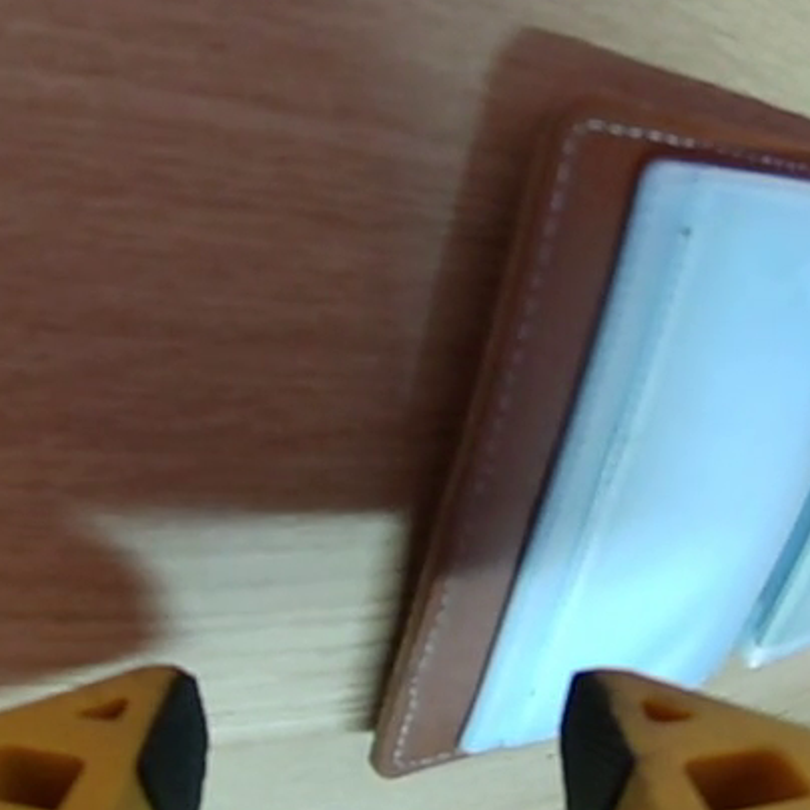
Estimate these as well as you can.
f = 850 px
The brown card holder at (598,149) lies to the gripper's right.
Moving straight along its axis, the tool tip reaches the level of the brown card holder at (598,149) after 2 cm.
